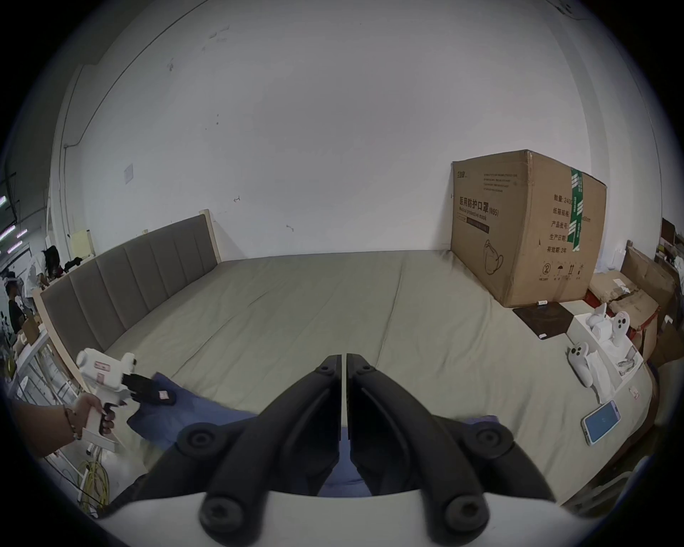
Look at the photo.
As for the surface at (267, 256) and the surface at (465, 356), the farther away is the surface at (267, 256).
Checking the surface at (215, 415) against the surface at (475, 138), the one with less depth is the surface at (215, 415).
In the comparison between the surface at (211, 365) and the surface at (459, 428), the closer to the camera is the surface at (459, 428).
The depth at the surface at (237, 267) is 1.103 m.
